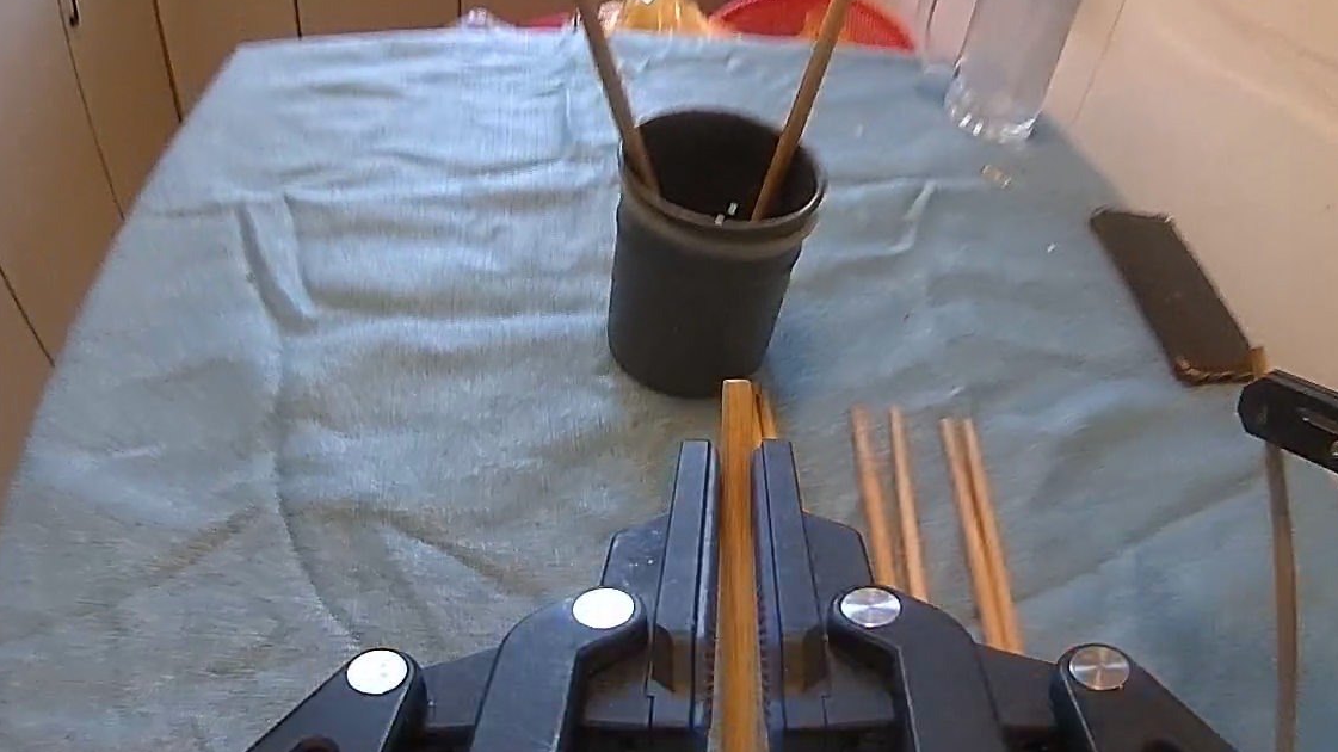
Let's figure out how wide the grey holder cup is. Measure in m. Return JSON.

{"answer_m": 0.070}

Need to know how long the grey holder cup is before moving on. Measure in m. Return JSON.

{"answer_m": 0.123}

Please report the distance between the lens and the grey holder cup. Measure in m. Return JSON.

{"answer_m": 0.272}

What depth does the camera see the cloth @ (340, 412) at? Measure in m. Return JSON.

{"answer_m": 0.276}

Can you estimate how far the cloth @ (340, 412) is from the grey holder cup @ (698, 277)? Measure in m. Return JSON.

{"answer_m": 0.165}

